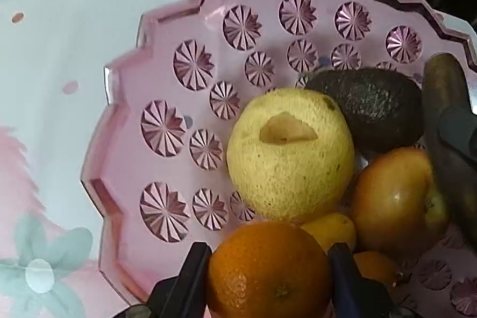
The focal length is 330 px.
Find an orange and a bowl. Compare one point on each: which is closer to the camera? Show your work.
Orange: pixel (269, 284), depth ≈ 9.7 cm
Bowl: pixel (137, 148), depth ≈ 14.3 cm
Depths: 9.7 < 14.3
Closer: orange
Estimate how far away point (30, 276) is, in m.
0.16
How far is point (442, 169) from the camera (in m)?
0.14
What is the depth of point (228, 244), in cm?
10.8
